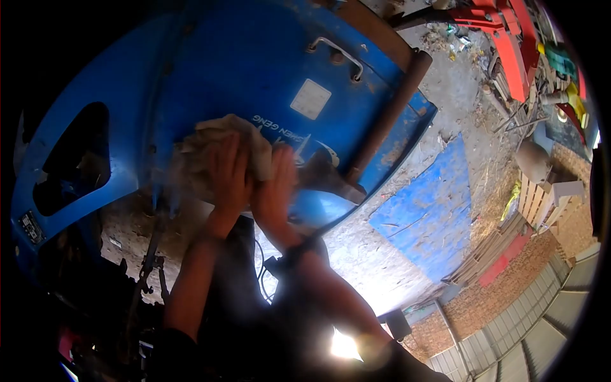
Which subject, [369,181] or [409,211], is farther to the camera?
[409,211]

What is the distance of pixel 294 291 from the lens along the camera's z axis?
37.9 centimetres

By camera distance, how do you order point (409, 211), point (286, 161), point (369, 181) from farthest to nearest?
point (409, 211), point (369, 181), point (286, 161)

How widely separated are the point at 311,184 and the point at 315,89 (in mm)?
192

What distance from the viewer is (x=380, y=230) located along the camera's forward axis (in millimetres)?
1523

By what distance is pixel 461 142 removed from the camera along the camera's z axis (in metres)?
1.181

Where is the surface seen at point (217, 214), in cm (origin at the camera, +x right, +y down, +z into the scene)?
(-18.4, 4.6, 36.6)

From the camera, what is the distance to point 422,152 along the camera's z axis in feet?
3.806

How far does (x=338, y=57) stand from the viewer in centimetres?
27.7

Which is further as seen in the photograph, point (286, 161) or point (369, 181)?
point (369, 181)

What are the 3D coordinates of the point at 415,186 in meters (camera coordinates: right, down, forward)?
(0.800, -0.043, 1.309)

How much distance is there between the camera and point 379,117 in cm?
36.4

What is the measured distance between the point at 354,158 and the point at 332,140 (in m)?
0.061

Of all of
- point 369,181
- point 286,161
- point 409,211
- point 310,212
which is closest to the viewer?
point 286,161

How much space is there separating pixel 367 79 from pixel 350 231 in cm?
123.1

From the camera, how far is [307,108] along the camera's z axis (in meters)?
0.327

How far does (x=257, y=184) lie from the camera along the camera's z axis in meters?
0.373

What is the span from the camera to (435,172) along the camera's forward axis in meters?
1.287

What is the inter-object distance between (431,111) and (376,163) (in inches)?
7.83

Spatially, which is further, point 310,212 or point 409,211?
point 409,211

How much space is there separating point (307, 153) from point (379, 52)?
0.255 m

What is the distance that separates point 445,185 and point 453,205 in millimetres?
466

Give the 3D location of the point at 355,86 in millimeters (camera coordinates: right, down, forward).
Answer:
(88, -196, 320)
